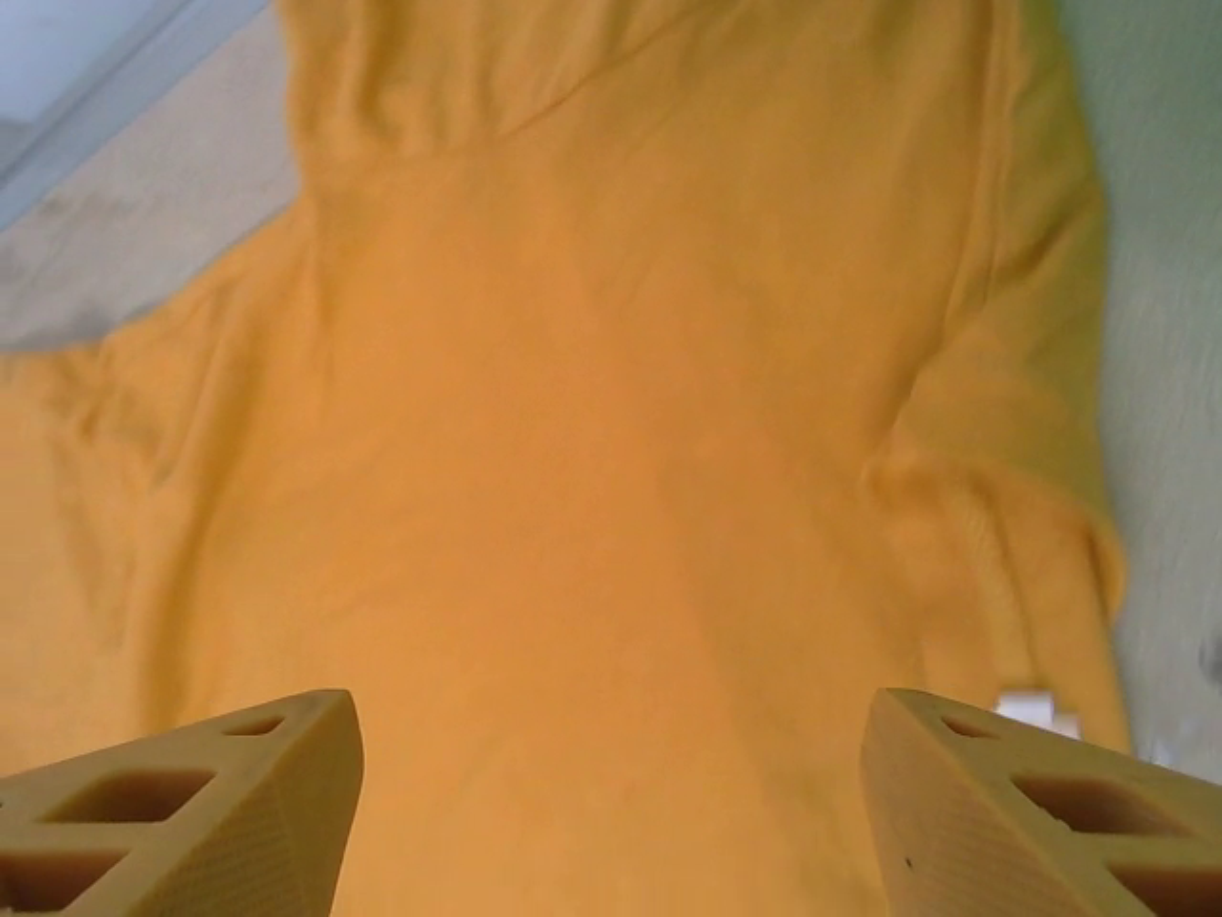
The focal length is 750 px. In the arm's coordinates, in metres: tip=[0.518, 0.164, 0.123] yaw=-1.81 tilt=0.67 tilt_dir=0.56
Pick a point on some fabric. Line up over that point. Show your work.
Fabric: pixel (634, 419)
Spot straight below the gripper: (823, 584)
Gap right in the image ~ -0.052 m
Gap up in the image ~ 0.041 m
Image right, in the arm's axes = (cos(yaw), sin(yaw)) = (cos(-1.81), sin(-1.81)) = (-0.237, -0.972)
Image up, in the arm's axes = (-sin(yaw), cos(yaw)) = (0.972, -0.237)
Move = gap right * image right + gap up * image up = -0.052 * (-0.237, -0.972) + 0.041 * (0.972, -0.237) = (0.052, 0.041) m
New position = tip + move = (0.518, 0.164) + (0.052, 0.041) = (0.570, 0.205) m
Length of the move = sqrt(0.052**2 + 0.041**2) = 0.066 m
Lined up before the move (within 0.02 m)? 0.066 >= 0.02, so no
